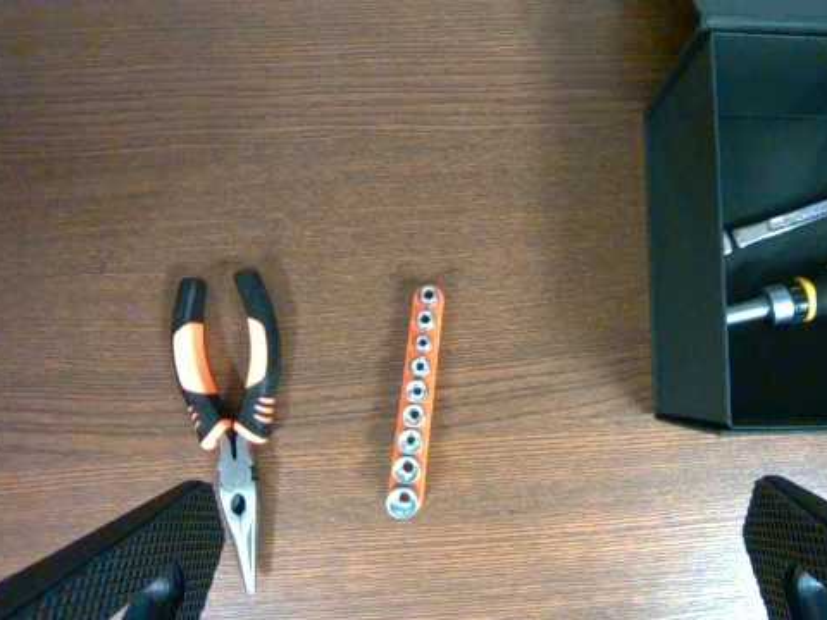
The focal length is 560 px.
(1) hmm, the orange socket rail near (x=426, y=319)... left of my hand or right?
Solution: left
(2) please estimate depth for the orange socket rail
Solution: roughly 0.300 m
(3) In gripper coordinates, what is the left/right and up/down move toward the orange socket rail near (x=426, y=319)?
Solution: 0.032 m to the left, then 0.064 m down
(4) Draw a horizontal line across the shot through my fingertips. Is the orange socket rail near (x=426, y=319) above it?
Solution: yes
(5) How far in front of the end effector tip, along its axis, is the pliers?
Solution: roughly 0.158 m
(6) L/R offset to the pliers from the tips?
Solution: 0.135 m to the left
